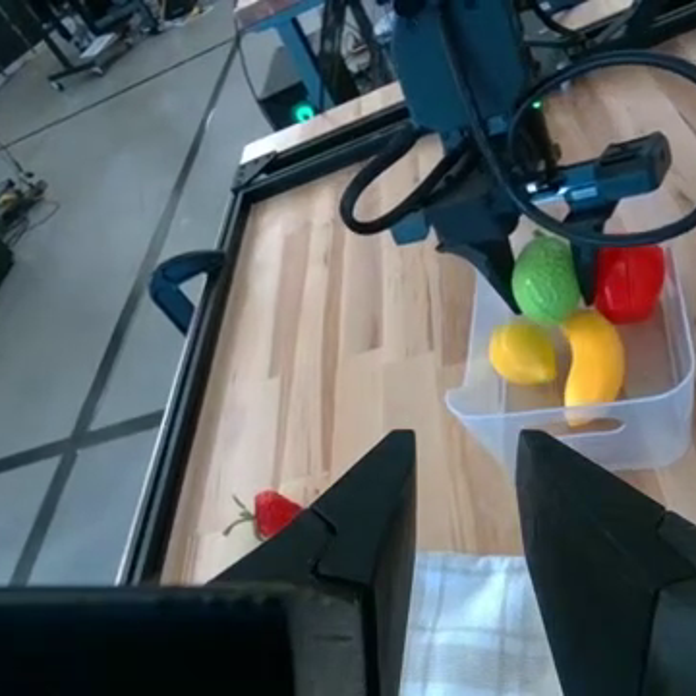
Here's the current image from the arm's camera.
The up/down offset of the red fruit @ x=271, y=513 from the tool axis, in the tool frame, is 21 centimetres down.
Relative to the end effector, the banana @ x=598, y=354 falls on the right.
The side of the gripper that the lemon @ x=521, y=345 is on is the right.
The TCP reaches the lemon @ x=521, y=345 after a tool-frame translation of 6 centimetres right, 9 centimetres down and 31 centimetres forward.
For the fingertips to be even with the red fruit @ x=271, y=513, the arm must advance 29 centimetres.
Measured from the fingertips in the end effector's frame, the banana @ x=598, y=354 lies 10 centimetres right, 8 centimetres down and 28 centimetres forward.
